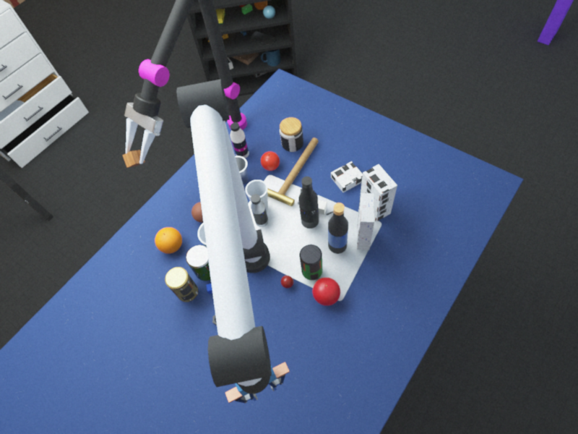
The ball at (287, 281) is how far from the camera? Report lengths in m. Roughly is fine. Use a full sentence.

From the lens, the ball at (287, 281) is about 1.3 m away.

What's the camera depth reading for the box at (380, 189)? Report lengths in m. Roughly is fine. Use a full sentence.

In camera coordinates, the box at (380, 189) has a depth of 1.3 m.

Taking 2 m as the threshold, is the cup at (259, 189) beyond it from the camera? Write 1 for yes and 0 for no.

0

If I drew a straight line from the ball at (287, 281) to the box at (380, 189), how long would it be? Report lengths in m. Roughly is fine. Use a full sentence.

The actual distance between the ball at (287, 281) and the box at (380, 189) is close to 0.4 m.

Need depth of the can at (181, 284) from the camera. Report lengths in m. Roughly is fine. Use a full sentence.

Relative to the camera, the can at (181, 284) sits at a depth of 1.2 m.

